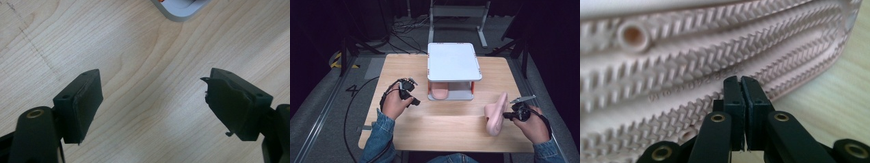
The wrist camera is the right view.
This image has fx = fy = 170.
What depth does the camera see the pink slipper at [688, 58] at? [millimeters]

89

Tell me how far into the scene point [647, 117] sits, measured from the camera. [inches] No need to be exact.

4

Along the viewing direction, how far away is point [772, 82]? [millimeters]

133

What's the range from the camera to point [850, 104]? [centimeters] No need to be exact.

16

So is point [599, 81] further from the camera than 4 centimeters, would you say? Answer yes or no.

yes

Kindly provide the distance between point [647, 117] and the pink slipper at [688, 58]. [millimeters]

39

